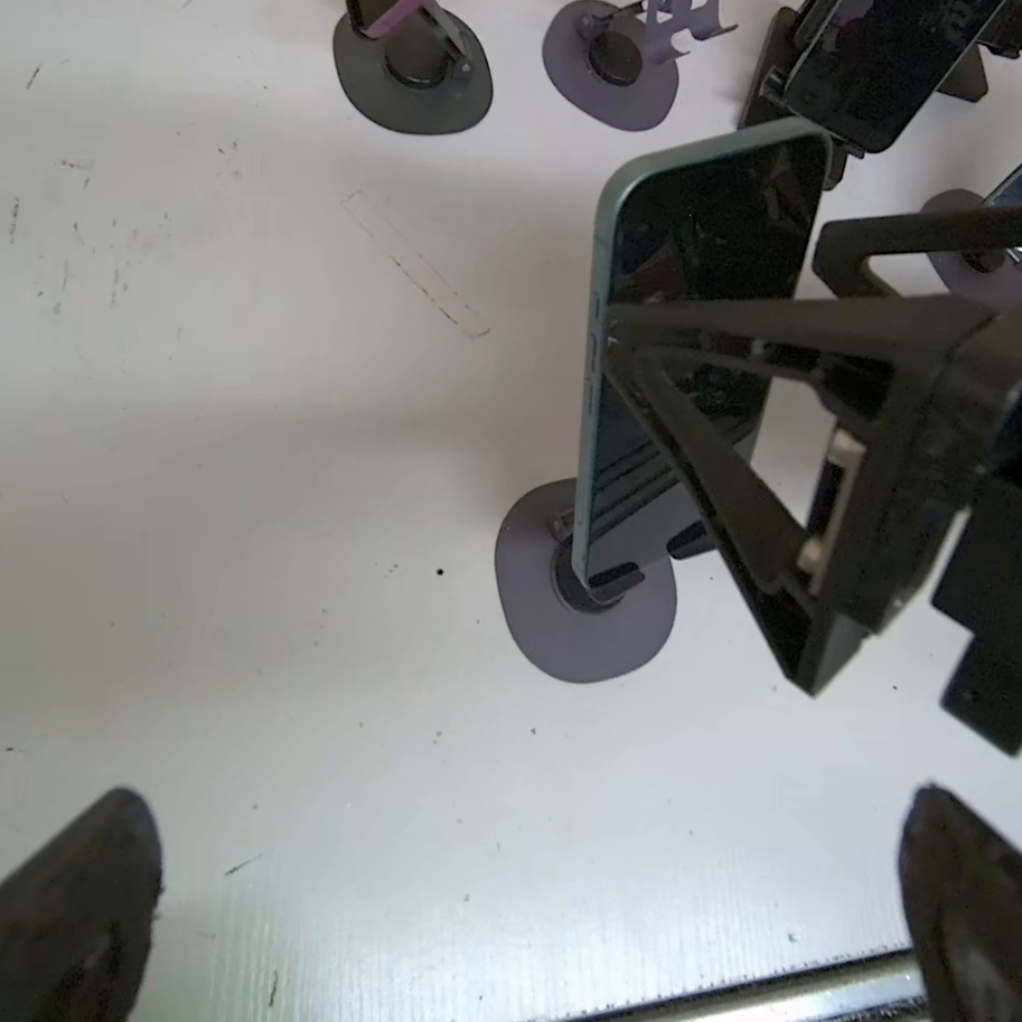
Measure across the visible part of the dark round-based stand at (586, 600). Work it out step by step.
Real size: about 8.4 cm
Opposite edges: (500, 529), (653, 655)
Size in the image = sqrt((653 - 500)^2 + (655 - 529)^2) = 198 px
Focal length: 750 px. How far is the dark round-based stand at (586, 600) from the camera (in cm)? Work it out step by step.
Depth = focal length * real size / size in the image = 750 * 8.4 / 198 = 31.8 cm
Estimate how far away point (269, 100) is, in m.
0.365
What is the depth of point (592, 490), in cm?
23.2
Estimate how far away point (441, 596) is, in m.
0.311
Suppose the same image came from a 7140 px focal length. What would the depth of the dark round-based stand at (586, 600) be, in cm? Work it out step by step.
Depth = focal length * real size / size in the image = 7140 * 8.4 / 198 = 302.9 cm
